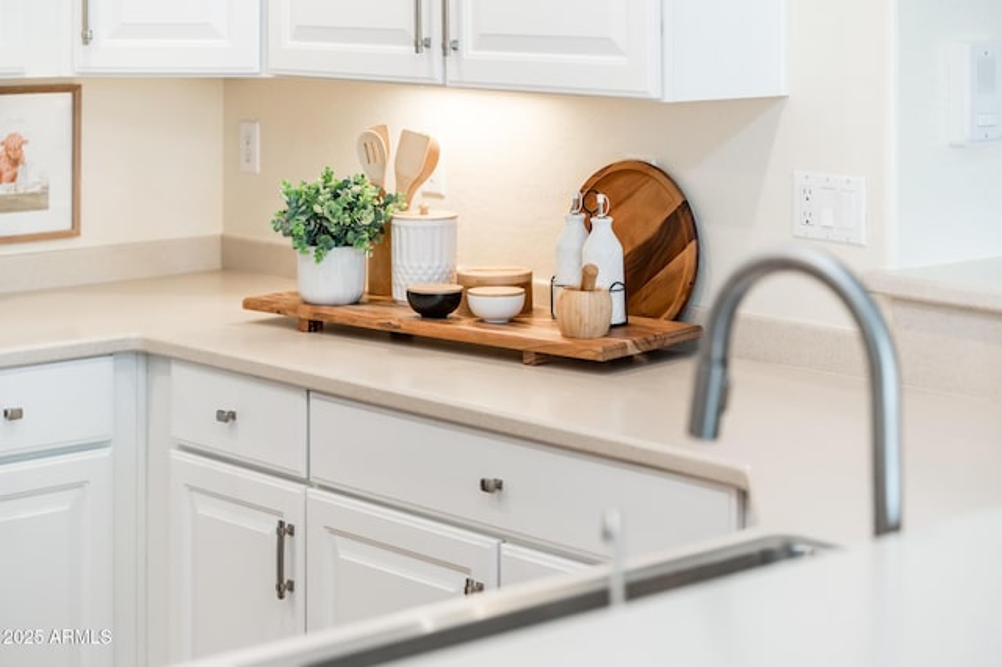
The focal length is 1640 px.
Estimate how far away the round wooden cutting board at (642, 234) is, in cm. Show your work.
Edge pixels: (611, 163), (679, 319)
Real size ~ 29.4 cm
Size in pixels = sqrt((679 - 611)**2 + (319 - 163)**2) = 170 px
Distance = focal length * real size / size in pixels = 1640 * 29.4 / 170 = 283.6 cm
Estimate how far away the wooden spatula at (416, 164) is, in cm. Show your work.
Edge pixels: (423, 133), (403, 207)
Real size ~ 14.3 cm
Size in pixels = sqrt((423 - 403)**2 + (207 - 133)**2) = 77 px
Distance = focal length * real size / size in pixels = 1640 * 14.3 / 77 = 304.6 cm
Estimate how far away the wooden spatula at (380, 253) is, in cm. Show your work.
Edge pixels: (373, 126), (375, 296)
Real size ~ 32.3 cm
Size in pixels = sqrt((375 - 373)**2 + (296 - 126)**2) = 170 px
Distance = focal length * real size / size in pixels = 1640 * 32.3 / 170 = 311.6 cm
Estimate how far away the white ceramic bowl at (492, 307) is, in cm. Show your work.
Edge pixels: (466, 301), (525, 301)
Real size ~ 10.0 cm
Size in pixels = 525 - 466 = 59 px
Distance = focal length * real size / size in pixels = 1640 * 10.0 / 59 = 278.0 cm
